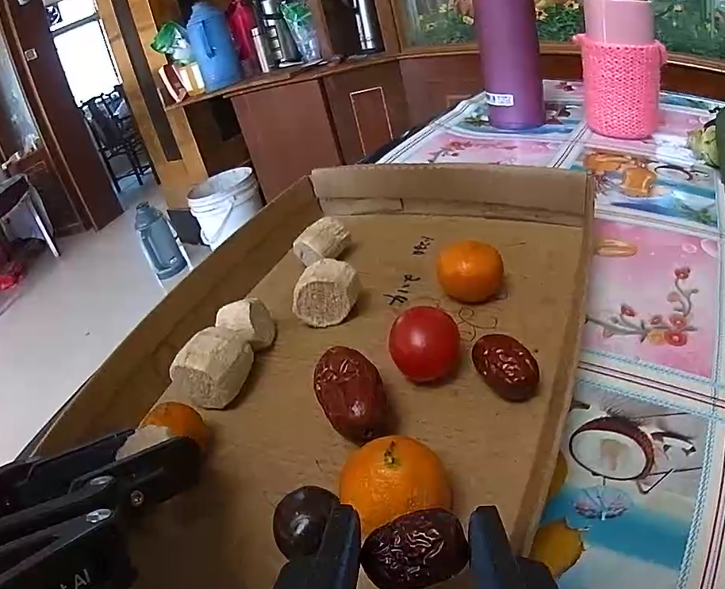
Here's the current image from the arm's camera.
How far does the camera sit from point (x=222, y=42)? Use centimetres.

157.4

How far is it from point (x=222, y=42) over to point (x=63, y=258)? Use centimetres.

234.4

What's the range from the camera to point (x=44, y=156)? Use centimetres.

308.6

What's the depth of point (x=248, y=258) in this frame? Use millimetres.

312

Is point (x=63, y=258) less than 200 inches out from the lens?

yes

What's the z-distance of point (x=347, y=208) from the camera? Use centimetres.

36.4

